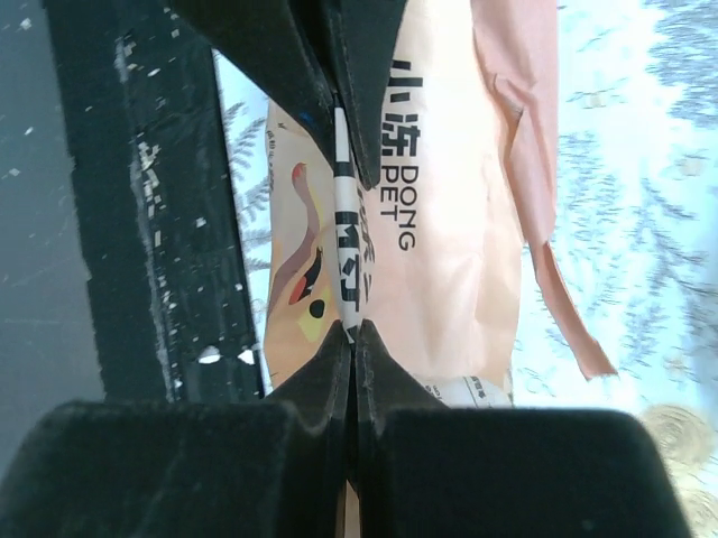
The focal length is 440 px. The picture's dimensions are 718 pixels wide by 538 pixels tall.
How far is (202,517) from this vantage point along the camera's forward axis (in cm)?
3.0

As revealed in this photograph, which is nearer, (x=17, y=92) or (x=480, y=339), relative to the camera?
(x=480, y=339)

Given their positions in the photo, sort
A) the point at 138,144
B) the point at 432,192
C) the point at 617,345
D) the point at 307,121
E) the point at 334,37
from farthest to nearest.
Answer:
the point at 138,144, the point at 617,345, the point at 432,192, the point at 307,121, the point at 334,37

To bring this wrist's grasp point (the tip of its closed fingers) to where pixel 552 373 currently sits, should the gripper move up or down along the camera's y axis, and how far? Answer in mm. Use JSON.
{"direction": "down", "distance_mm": 39}

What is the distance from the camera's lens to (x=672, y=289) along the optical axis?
24.3 cm

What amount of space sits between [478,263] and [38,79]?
13.94 inches

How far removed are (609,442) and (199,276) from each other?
0.979 feet

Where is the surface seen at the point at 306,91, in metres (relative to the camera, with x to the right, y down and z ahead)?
(-0.012, -0.043, 0.102)

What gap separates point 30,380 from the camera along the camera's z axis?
32.8cm

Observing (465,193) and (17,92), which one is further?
(17,92)

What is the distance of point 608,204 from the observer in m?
0.25

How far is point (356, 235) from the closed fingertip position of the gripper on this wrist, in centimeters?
4.5

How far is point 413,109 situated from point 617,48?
0.18m

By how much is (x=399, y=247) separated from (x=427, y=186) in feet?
0.08

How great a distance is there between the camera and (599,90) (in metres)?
0.25

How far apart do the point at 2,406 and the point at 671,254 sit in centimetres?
46.9

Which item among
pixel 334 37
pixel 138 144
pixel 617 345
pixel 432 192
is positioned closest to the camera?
pixel 334 37

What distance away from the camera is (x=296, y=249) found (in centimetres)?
20.1

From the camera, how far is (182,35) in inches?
11.94

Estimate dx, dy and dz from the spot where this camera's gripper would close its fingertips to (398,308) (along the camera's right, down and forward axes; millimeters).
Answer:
(16, -6, 12)

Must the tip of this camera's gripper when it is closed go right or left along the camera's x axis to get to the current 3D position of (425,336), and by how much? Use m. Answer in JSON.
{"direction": "right", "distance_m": 0.026}

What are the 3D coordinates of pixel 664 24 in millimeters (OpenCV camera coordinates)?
(170, -139, 243)

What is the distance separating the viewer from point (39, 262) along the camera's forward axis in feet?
1.07

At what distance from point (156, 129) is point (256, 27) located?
264 mm

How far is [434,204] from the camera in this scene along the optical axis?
0.16 m

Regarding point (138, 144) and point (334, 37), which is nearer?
point (334, 37)

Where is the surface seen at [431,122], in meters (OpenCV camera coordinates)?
(0.025, -0.053, 0.153)
